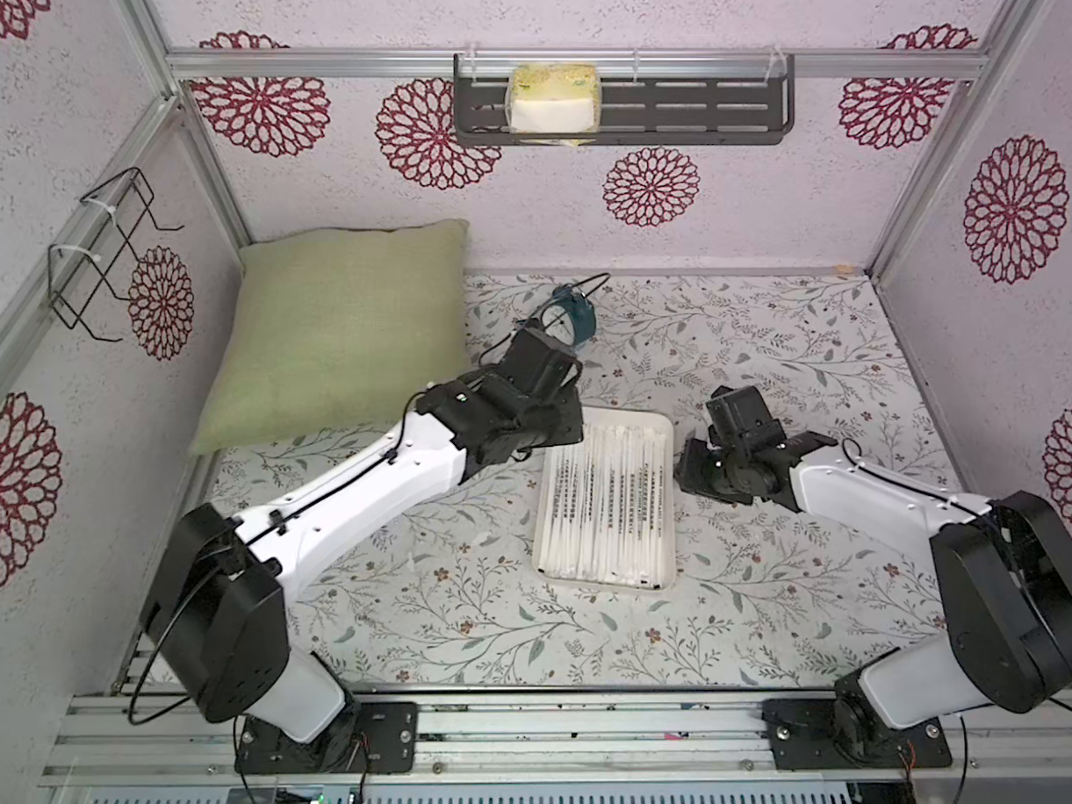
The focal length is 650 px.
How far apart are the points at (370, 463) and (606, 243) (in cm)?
82.1
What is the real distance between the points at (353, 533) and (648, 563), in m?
0.51
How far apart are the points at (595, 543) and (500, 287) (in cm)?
52.5
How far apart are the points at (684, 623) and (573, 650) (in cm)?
14.7
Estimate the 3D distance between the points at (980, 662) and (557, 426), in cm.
41.5
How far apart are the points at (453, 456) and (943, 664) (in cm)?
44.3
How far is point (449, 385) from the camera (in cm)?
59.9
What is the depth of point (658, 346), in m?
1.14
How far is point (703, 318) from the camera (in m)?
1.18
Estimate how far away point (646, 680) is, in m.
0.80
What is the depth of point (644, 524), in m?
0.91
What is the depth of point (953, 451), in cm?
105.6
